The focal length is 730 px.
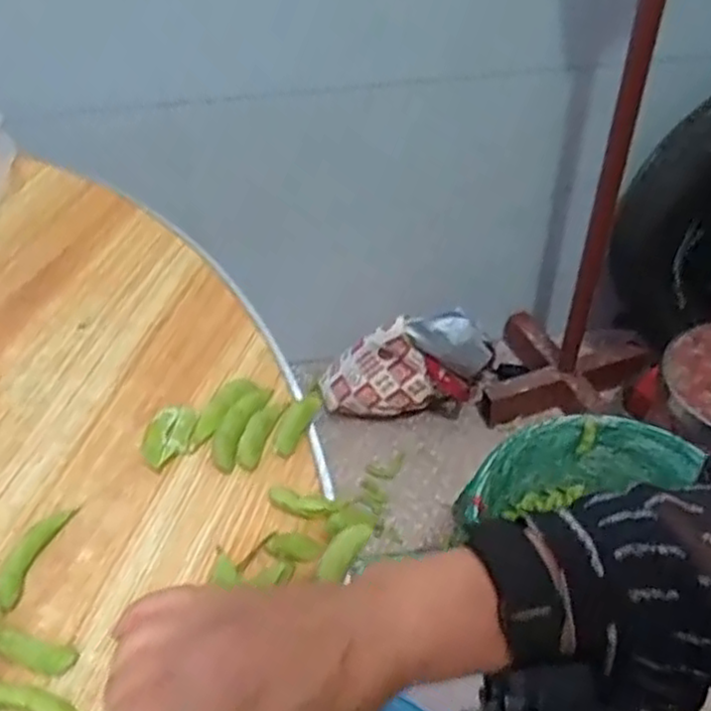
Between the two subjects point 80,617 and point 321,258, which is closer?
point 80,617

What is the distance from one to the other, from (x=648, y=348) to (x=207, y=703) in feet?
4.274

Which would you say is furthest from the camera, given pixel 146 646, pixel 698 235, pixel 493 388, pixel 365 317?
pixel 365 317

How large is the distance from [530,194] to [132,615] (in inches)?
57.00

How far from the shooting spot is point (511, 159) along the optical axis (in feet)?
4.988

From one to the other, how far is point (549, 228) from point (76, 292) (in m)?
1.356

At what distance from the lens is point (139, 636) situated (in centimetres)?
29.6

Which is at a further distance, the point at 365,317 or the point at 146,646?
the point at 365,317

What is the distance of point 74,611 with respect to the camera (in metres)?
0.347

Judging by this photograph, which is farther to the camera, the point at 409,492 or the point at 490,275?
the point at 490,275

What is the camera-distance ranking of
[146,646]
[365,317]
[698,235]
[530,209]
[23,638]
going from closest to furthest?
1. [146,646]
2. [23,638]
3. [698,235]
4. [530,209]
5. [365,317]

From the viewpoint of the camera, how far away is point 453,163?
5.250 ft

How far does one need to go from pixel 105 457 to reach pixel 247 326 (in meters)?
0.127

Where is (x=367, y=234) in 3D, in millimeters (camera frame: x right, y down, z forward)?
(33, -316, 1909)

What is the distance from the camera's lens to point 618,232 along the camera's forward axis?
49.04 inches

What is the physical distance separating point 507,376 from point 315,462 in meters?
1.034

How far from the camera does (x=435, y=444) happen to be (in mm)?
1383

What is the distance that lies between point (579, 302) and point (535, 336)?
199 millimetres

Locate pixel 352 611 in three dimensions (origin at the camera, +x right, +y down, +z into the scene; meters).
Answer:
(-0.001, 0.103, 0.293)

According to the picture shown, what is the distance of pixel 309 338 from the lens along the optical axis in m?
2.210

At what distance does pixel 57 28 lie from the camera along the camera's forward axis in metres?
1.675

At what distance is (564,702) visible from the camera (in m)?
0.281

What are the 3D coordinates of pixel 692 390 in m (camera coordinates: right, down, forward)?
(0.494, 0.052, 1.068)
